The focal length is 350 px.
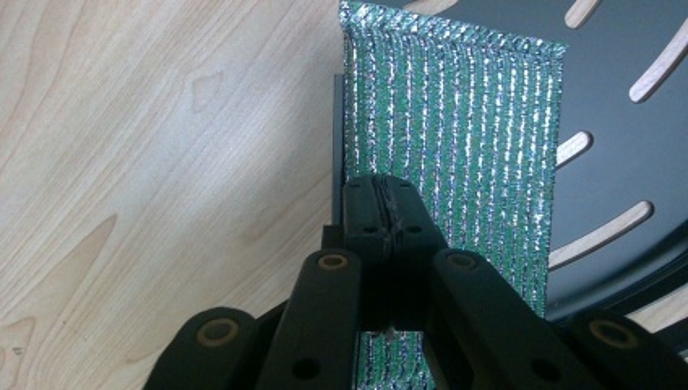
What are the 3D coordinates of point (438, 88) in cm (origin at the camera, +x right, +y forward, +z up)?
(2.9, 10.9, 3.3)

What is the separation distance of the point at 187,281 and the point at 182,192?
0.142ft

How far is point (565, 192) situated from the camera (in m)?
0.150

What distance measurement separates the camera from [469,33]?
10.6 centimetres

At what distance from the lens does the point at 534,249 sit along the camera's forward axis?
0.124m

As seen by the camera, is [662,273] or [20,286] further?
[20,286]

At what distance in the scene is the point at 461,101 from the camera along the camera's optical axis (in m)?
0.111

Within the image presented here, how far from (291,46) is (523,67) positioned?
9.1 centimetres

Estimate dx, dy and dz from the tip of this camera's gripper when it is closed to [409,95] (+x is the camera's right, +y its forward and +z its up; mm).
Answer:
(16, 1, 26)

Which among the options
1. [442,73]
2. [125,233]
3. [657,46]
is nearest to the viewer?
[442,73]

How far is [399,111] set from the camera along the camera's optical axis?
0.362 ft

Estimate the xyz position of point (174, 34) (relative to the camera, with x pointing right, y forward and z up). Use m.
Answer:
(-0.073, 0.151, 0.069)

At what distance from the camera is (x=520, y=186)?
0.386ft

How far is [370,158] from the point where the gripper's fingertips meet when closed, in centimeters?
1.0

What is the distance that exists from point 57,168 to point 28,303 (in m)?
0.072

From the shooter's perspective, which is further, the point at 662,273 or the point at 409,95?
the point at 662,273

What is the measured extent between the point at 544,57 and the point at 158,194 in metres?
0.163

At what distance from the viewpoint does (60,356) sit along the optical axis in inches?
7.05

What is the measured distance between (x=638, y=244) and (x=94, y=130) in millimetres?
246

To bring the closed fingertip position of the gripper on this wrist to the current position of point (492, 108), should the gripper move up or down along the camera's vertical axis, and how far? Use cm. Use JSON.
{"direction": "up", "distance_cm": 2.3}

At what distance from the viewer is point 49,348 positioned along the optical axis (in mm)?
179

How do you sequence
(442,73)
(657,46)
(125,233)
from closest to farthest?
(442,73), (657,46), (125,233)

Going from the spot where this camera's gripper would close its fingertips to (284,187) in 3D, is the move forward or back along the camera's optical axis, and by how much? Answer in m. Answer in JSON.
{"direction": "forward", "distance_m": 0.050}

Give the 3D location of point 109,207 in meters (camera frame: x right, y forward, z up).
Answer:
(-0.111, 0.165, -0.006)

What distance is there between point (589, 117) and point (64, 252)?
0.246 metres

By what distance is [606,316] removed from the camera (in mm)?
60

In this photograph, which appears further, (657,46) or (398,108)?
(657,46)
